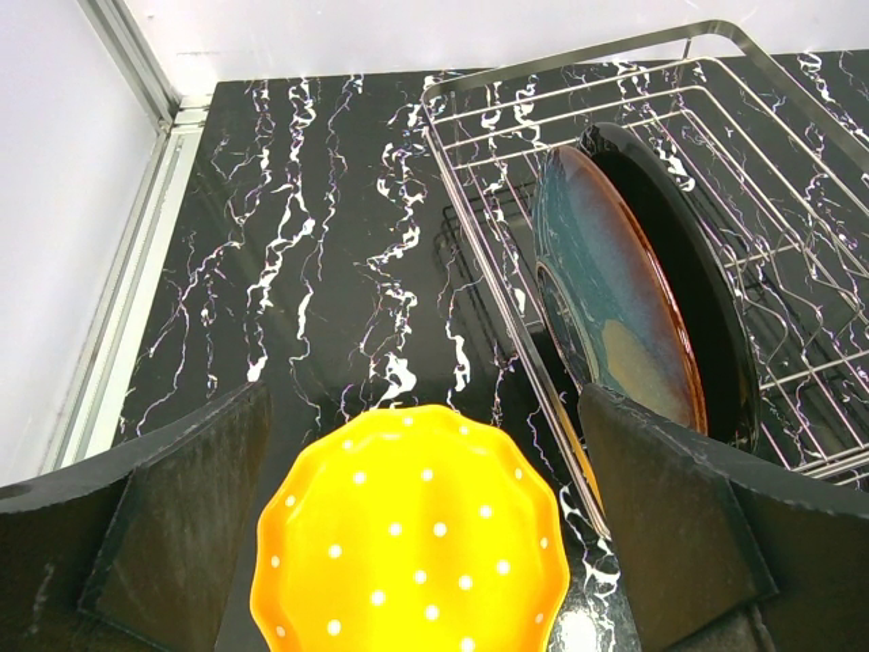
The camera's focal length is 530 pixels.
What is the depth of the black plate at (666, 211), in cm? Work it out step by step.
True size ~ 15.3 cm
Opposite edges: (626, 131), (757, 417)
Size in the image = sqrt((757 - 626)**2 + (417 - 131)**2) = 315 px
Distance = focal length * true size / size in the image = 530 * 15.3 / 315 = 25.7 cm
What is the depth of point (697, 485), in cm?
8.6
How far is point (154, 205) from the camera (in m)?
0.580
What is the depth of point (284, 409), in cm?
43.9
